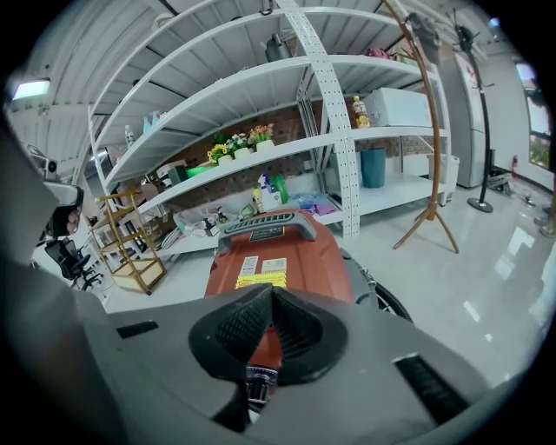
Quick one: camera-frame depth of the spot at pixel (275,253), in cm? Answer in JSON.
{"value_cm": 17.8}

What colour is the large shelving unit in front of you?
White

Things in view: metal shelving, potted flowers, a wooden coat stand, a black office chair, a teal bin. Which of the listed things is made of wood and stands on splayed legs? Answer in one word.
Stand

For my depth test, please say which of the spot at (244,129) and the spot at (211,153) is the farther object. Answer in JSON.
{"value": "spot at (244,129)"}

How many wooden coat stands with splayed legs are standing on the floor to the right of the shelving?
There is one wooden coat stand.

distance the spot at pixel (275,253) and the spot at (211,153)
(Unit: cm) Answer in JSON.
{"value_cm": 91.4}

